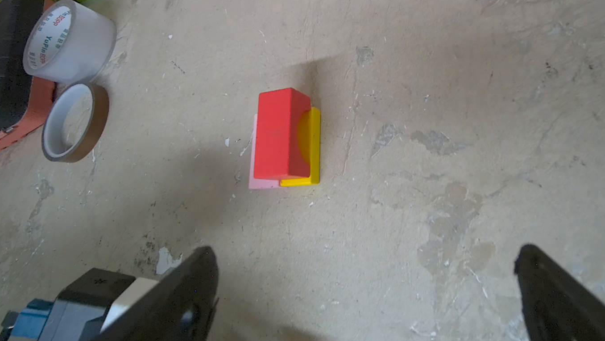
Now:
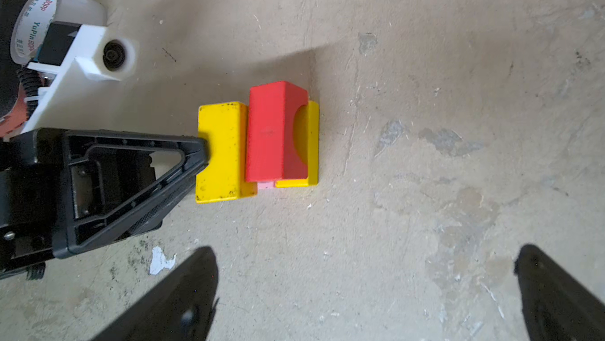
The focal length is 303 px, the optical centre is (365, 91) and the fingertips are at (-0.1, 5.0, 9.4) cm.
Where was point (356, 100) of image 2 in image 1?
[355, 106]
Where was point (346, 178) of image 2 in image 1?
[345, 177]
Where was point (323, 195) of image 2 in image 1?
[324, 194]
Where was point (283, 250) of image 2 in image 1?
[286, 246]
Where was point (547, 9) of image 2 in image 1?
[521, 26]
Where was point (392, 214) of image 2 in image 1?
[387, 209]
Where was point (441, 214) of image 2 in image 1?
[432, 206]
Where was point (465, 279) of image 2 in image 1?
[453, 264]
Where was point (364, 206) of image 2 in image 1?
[362, 202]
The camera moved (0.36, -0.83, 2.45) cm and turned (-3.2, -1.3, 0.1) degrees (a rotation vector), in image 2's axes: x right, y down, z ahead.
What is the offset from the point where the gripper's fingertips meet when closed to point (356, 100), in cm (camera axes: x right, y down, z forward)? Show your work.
Match in image 1: (355, 106)
Lens distortion: small
Corrected for the turn = (355, 106) rotated by (3.2, 1.3, -0.1) degrees = (362, 89)
Disparity in y = 89 − 100 = -11 px
Pixels from centre = 89 − 91 = -2 px
Depth = (focal length × move down − pixels from centre × move ahead) / disparity = (303 × (-0.83) − (-2) × 2.45) / (-11) = (-251.49 − (-4.9)) / (-11) = -246.59 / (-11) = 22.4 cm
Right of the camera = (x − centre x) × depth / focal length = (356 − 365) × 22.4 / 303 = -0.7 cm
Down from the camera = (y − centre y) × depth / focal length = (100 − 91) × 22.4 / 303 = 0.7 cm
Offset = (right, down, depth) − fingertips = (-0.7, 0.7, 22.4) − (-0.1, 5.0, 9.4) = (-0.6, -4.3, 13.0) cm
Is that point where the fingertips would close? no
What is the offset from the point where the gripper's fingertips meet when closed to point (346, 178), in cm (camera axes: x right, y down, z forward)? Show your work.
Match in image 1: (345, 177)
Lens distortion: small
Corrected for the turn = (345, 177) rotated by (3.2, 1.3, -0.1) degrees = (352, 159)
Disparity in y = 159 − 178 = -19 px
Pixels from centre = 159 − 91 = 68 px
Depth = (focal length × move down − pixels from centre × move ahead) / disparity = (303 × (-0.83) − 68 × 2.45) / (-19) = (-251.49 − 166.6) / (-19) = -418.09 / (-19) = 22.0 cm
Right of the camera ≈ -1.4 cm
Down from the camera ≈ 5.9 cm
Offset = (right, down, depth) − fingertips = (-1.4, 5.9, 22.0) − (-0.1, 5.0, 9.4) = (-1.3, 0.9, 12.6) cm
Is that point where the fingertips would close? no
